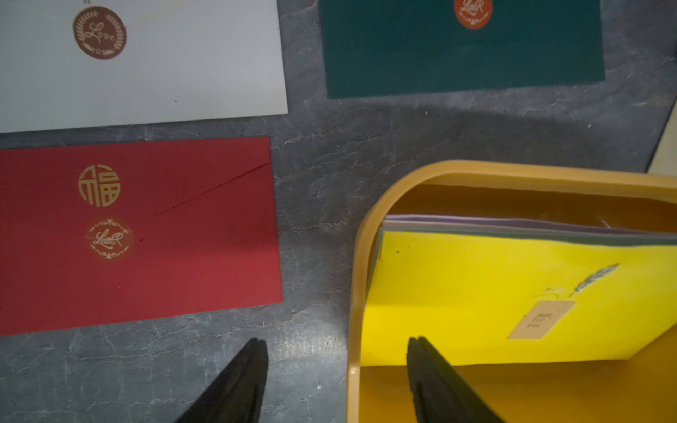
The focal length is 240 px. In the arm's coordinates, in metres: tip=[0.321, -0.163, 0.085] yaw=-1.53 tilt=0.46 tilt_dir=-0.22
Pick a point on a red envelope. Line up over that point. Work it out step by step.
Red envelope: pixel (175, 249)
Spot straight below the gripper: (322, 284)
Error right in the image ≈ -0.099 m
Error up in the image ≈ 0.026 m
Image right, in the arm's axes = (cos(yaw), sin(yaw)) = (cos(-1.53), sin(-1.53)) = (0.041, -0.999)
Image up, in the arm's axes = (-sin(yaw), cos(yaw)) = (0.999, 0.041)
Move = error right × image right + error up × image up = -0.099 × (0.041, -0.999) + 0.026 × (0.999, 0.041) = (0.022, 0.100) m
New position = tip + move = (0.321, -0.163) + (0.022, 0.100) = (0.343, -0.063) m
Distance to move = √(0.022² + 0.100²) = 0.102 m
Lined up before moving (within 0.02 m)? 0.102 ≥ 0.02, so no
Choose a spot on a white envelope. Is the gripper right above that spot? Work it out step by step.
White envelope: pixel (165, 73)
Spot straight below the gripper: (322, 284)
Error right in the image ≈ -0.102 m
Error up in the image ≈ 0.135 m
Image right, in the arm's axes = (cos(yaw), sin(yaw)) = (cos(-1.53), sin(-1.53)) = (0.041, -0.999)
Image up, in the arm's axes = (-sin(yaw), cos(yaw)) = (0.999, 0.041)
Move = error right × image right + error up × image up = -0.102 × (0.041, -0.999) + 0.135 × (0.999, 0.041) = (0.131, 0.107) m
New position = tip + move = (0.321, -0.163) + (0.131, 0.107) = (0.452, -0.056) m
Distance to move = √(0.131² + 0.107²) = 0.169 m
Lined up (within 0.02 m)? 0.169 ≥ 0.02, so no
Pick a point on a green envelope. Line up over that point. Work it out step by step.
Green envelope: pixel (461, 55)
Spot straight below the gripper: (322, 284)
Error right in the image ≈ 0.102 m
Error up in the image ≈ 0.156 m
Image right, in the arm's axes = (cos(yaw), sin(yaw)) = (cos(-1.53), sin(-1.53)) = (0.041, -0.999)
Image up, in the arm's axes = (-sin(yaw), cos(yaw)) = (0.999, 0.041)
Move = error right × image right + error up × image up = 0.102 × (0.041, -0.999) + 0.156 × (0.999, 0.041) = (0.160, -0.096) m
New position = tip + move = (0.321, -0.163) + (0.160, -0.096) = (0.481, -0.259) m
Distance to move = √(0.160² + (-0.096)²) = 0.187 m
Lined up before moving (within 0.02 m)? 0.187 ≥ 0.02, so no
